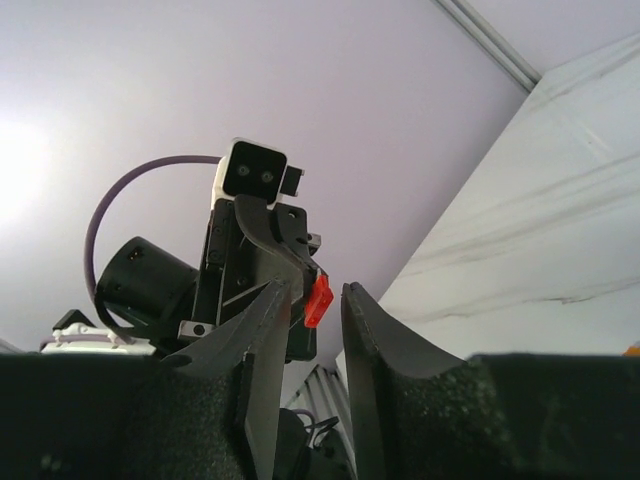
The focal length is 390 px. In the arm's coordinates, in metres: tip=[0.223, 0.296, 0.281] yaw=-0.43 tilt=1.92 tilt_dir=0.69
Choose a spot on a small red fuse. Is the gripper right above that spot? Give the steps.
Small red fuse: at (321, 299)
Going straight down, the gripper lands at: (317, 297)
Offset right in the picture ≈ 0.000 m
Offset up in the picture ≈ -0.001 m
Picture right, in the arm's axes = (cos(yaw), sin(yaw)) = (cos(-0.43), sin(-0.43)) = (0.909, -0.417)
Picture up, in the arm's axes = (-sin(yaw), cos(yaw)) = (0.417, 0.909)
Move = offset right × picture right + offset up × picture up = 0.000 × (0.909, -0.417) + (-0.001) × (0.417, 0.909) = (0.000, -0.001) m
Target = tip + move = (0.223, 0.296) + (0.000, -0.001) = (0.223, 0.295) m
Length of the move = √(0.000² + (-0.001)²) = 0.001 m
Lined up (within 0.02 m)? 0.001 < 0.02, so yes
